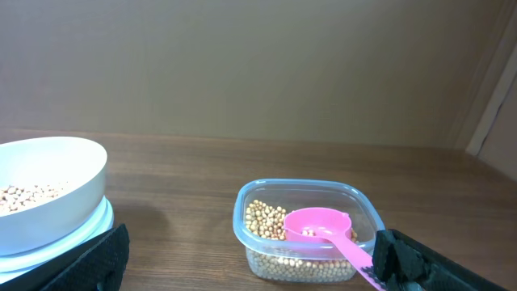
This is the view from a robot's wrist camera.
1. Distance from the jaw tips to the white bowl located at 45,161 along the approach axis?
Depth-wise, along the approach, the white bowl located at 45,161 lies in front of the fingers by 23.5 cm.
2. How far in front of the tool tip does the pink scoop located at 324,221 sit along the gripper's pointing direction, ignoring sideways offset?
The approach depth from the fingertips to the pink scoop located at 324,221 is about 17.2 cm.
3. Test item: indicate whether the white bowl located at 45,161 is located left or right of the gripper.
The side of the gripper that the white bowl located at 45,161 is on is the left.
4. Which way, and how far, should the hand shift sideways to be centered on the pink scoop located at 324,221?
The left/right displacement of the pink scoop located at 324,221 relative to the tool tip is 7.9 cm right.
